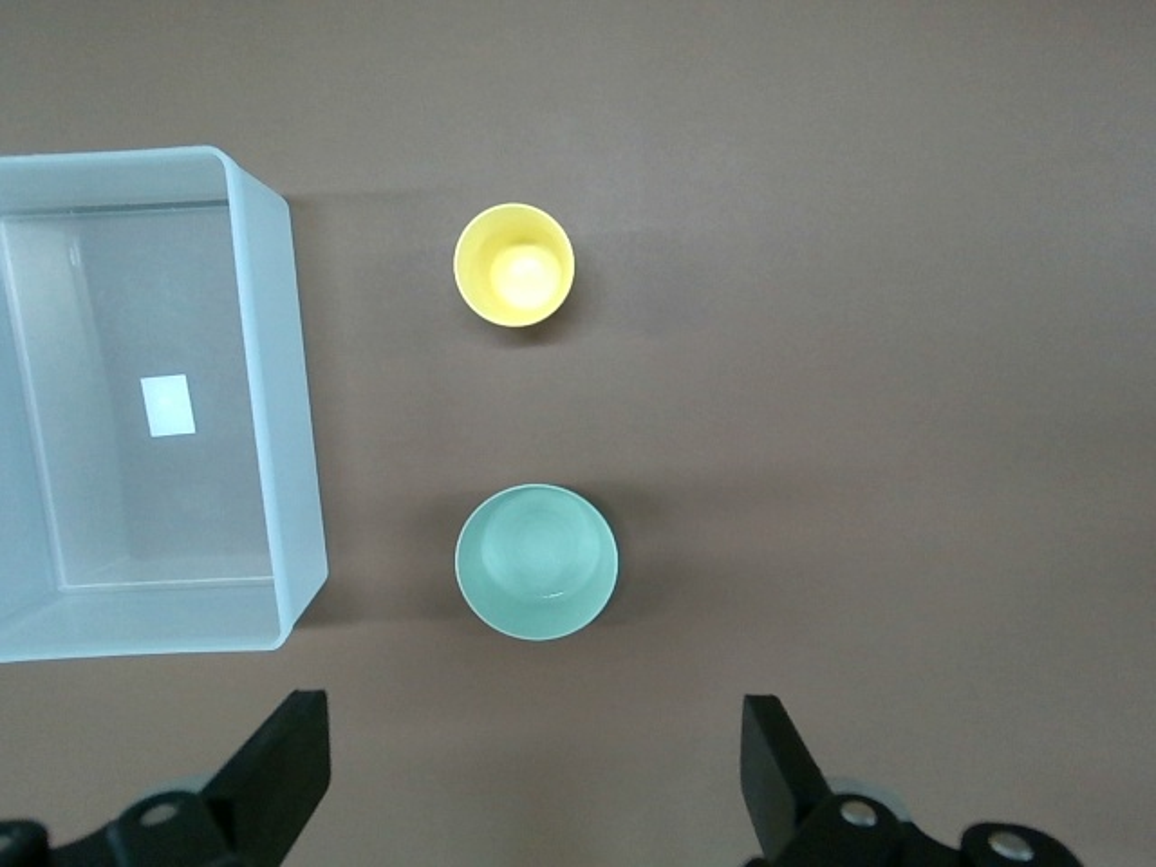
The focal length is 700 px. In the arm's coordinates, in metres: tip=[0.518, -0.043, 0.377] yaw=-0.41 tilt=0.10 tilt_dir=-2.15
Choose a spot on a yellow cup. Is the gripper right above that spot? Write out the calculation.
Yellow cup: pixel (515, 253)
Spot straight below the gripper: (578, 430)
Error right in the image ≈ -0.044 m
Error up in the image ≈ 0.134 m
Image right, in the arm's axes = (cos(yaw), sin(yaw)) = (cos(-0.41), sin(-0.41)) = (0.917, -0.399)
Image up, in the arm's axes = (-sin(yaw), cos(yaw)) = (0.399, 0.917)
Move = error right × image right + error up × image up = -0.044 × (0.917, -0.399) + 0.134 × (0.399, 0.917) = (0.013, 0.140) m
Target = tip + move = (0.518, -0.043) + (0.013, 0.140) = (0.531, 0.097) m
Distance to move = √(0.013² + 0.140²) = 0.141 m
Lined up (within 0.02 m)? 0.141 ≥ 0.02, so no
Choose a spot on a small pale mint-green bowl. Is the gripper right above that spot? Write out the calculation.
Small pale mint-green bowl: pixel (535, 560)
Spot straight below the gripper: (578, 430)
Error right in the image ≈ -0.036 m
Error up in the image ≈ -0.104 m
Image right, in the arm's axes = (cos(yaw), sin(yaw)) = (cos(-0.41), sin(-0.41)) = (0.917, -0.399)
Image up, in the arm's axes = (-sin(yaw), cos(yaw)) = (0.399, 0.917)
Move = error right × image right + error up × image up = -0.036 × (0.917, -0.399) + (-0.104) × (0.399, 0.917) = (-0.075, -0.081) m
Target = tip + move = (0.518, -0.043) + (-0.075, -0.081) = (0.443, -0.124) m
Distance to move = √((-0.075)² + (-0.081)²) = 0.110 m
Lined up (within 0.02 m)? 0.110 ≥ 0.02, so no
